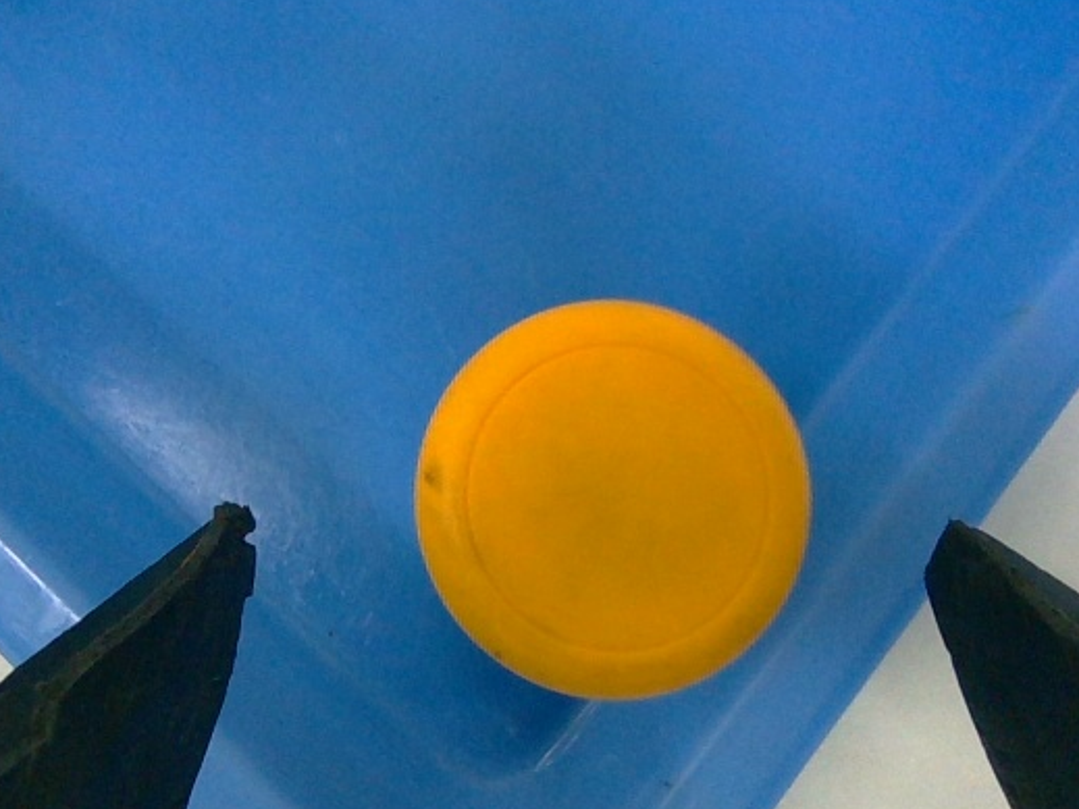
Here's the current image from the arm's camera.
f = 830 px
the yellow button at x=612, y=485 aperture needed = 1.5 inches
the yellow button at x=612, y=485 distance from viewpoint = 3.2 inches
